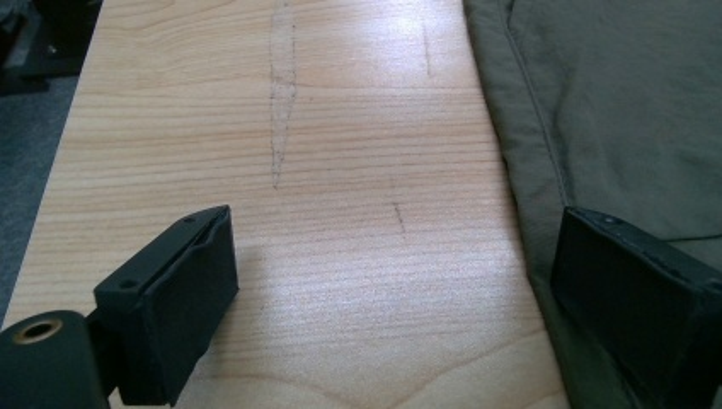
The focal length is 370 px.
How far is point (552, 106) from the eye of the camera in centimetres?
12.9

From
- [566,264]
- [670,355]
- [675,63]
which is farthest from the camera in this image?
[675,63]

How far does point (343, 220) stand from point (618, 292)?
0.225 ft

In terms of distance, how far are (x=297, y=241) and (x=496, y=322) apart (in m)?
0.059

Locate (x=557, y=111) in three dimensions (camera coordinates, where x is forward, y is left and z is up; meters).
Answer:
(0.128, -0.068, 0.032)

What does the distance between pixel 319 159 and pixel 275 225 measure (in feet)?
0.087

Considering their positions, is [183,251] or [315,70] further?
[315,70]

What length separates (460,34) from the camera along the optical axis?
14.9cm

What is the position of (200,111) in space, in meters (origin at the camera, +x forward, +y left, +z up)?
(0.130, 0.057, 0.033)

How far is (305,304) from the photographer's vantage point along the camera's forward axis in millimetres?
99

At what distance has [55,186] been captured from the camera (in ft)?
0.381

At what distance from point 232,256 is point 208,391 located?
0.034 metres

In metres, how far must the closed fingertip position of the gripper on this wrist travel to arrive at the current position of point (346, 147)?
0.031

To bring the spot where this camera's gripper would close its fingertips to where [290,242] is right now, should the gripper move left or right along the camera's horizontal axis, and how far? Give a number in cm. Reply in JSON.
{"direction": "left", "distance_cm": 3.0}

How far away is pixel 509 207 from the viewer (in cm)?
11.2

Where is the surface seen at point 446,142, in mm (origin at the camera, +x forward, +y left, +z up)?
(124, -29, 21)

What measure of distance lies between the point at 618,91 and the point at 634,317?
99 mm

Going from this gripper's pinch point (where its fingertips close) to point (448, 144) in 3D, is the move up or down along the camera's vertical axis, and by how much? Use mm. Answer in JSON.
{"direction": "up", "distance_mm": 28}

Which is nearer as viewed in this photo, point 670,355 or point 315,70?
point 670,355

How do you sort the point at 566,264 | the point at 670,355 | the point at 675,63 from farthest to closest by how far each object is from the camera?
the point at 675,63 → the point at 566,264 → the point at 670,355

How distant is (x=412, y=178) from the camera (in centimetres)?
11.7

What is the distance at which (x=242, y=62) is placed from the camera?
0.462ft

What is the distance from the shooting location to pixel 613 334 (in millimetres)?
72

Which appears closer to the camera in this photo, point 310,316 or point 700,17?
point 310,316

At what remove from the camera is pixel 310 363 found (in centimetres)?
9.2

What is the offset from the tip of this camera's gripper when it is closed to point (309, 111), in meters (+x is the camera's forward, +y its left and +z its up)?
(0.016, 0.028, 0.040)

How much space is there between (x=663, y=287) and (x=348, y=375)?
0.067 m
